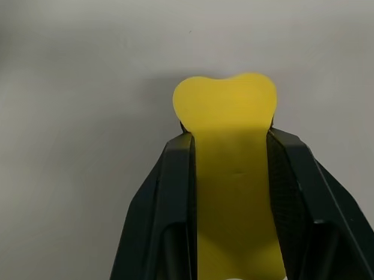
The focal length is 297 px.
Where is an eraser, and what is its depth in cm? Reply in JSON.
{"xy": [228, 107], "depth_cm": 9.5}
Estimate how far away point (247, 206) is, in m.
0.088
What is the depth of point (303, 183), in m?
0.066
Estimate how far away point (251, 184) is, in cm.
8.9
